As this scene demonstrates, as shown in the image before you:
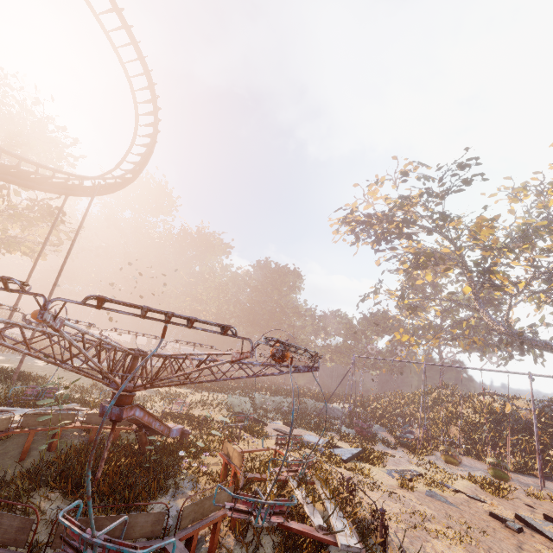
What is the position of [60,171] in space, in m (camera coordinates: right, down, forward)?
(-11.19, -5.45, 14.35)

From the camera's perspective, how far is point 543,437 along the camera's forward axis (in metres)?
20.0

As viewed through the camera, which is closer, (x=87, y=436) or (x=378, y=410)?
(x=87, y=436)

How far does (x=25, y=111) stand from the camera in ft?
65.8

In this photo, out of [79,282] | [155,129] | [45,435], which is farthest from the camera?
[79,282]

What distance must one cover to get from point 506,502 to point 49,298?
23.9 m

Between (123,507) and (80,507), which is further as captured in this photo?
(123,507)

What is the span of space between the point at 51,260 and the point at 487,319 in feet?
295

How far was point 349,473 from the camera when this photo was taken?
11.4 m

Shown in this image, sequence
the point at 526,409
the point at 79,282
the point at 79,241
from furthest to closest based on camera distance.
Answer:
1. the point at 79,282
2. the point at 79,241
3. the point at 526,409

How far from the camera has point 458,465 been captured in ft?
57.7

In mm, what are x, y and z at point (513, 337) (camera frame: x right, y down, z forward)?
(22786, 5852, 26562)

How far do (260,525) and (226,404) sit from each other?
1662cm

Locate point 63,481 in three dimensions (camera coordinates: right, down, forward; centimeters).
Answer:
(-507, 488, 658)

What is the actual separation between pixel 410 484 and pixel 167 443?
422 inches

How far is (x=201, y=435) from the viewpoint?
12.5 metres

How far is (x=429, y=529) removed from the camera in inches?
308

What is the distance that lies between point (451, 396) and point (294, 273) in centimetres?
3944

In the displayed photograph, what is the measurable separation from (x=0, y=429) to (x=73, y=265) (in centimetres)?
6629

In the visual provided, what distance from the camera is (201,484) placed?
791 centimetres

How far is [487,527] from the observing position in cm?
941

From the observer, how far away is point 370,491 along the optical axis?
9766 mm

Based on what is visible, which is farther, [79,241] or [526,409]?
[79,241]
